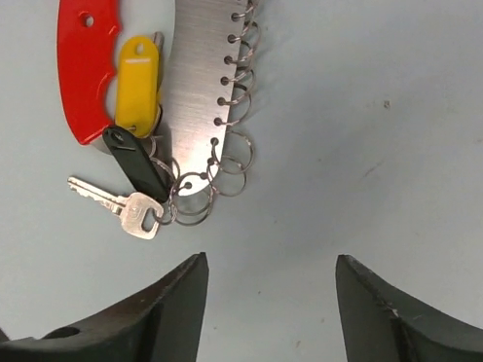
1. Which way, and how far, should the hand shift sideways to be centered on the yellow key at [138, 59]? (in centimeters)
The TCP must translate sideways to align with the yellow key at [138, 59], by 6.5 cm to the left.
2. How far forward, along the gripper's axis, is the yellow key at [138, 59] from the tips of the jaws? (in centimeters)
The gripper's remaining advance to be level with the yellow key at [138, 59] is 9.5 cm.
